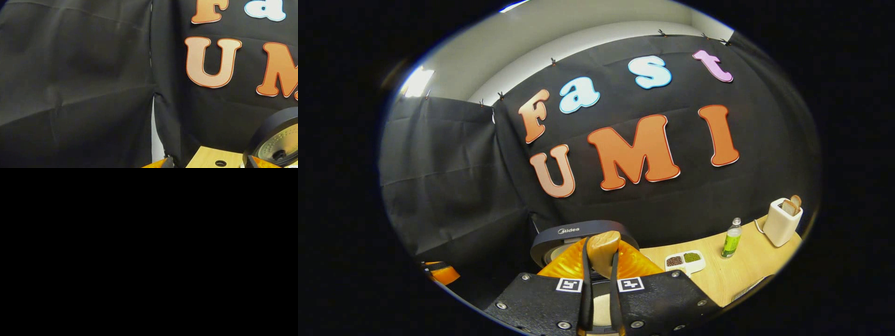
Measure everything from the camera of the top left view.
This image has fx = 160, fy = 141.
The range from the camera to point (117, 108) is 790mm.
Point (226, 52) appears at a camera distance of 734mm.
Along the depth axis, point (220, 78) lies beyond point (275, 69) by 207mm.
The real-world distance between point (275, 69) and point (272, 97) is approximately 168mm.
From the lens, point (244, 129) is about 707mm away.
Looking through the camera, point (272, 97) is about 593mm away.
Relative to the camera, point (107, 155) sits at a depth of 727mm.
